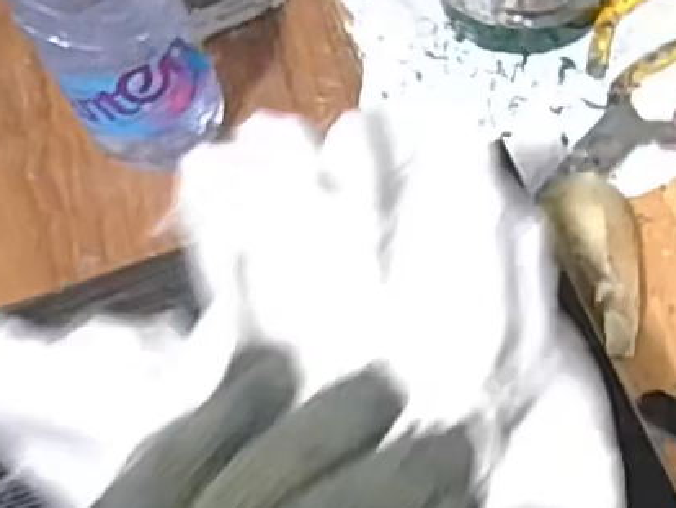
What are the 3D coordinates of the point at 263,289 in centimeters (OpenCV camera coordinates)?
(-2.4, 1.2, 32.8)

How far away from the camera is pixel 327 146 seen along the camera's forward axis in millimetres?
342

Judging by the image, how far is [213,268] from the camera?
0.33 metres

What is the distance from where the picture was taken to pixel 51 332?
13.05 inches

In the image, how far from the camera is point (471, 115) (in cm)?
51.4

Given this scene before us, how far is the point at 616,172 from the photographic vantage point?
1.570ft

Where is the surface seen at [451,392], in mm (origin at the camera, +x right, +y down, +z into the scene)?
(35, 43, 296)

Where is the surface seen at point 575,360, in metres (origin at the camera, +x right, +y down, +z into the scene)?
(0.072, 0.032, 0.286)

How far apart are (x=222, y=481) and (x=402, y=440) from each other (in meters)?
0.05

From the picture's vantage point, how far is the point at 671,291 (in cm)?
44.5

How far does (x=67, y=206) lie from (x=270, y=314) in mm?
243

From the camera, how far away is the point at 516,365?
30.1 centimetres

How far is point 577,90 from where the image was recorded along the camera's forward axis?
0.51 metres

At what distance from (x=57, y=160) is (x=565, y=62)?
0.928 feet

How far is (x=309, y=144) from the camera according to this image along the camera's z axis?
0.34m
